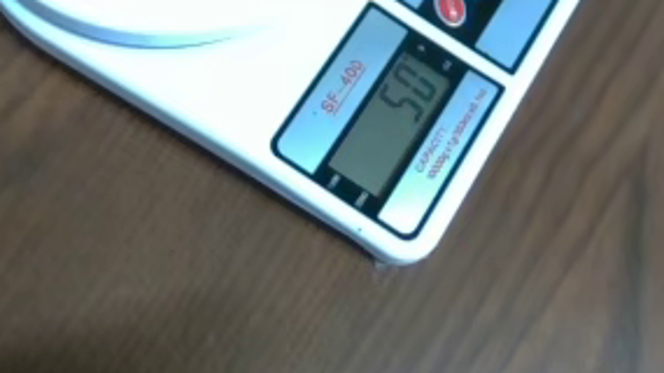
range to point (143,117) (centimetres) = 26.4
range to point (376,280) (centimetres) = 25.0
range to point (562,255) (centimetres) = 26.1
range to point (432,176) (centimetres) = 25.1
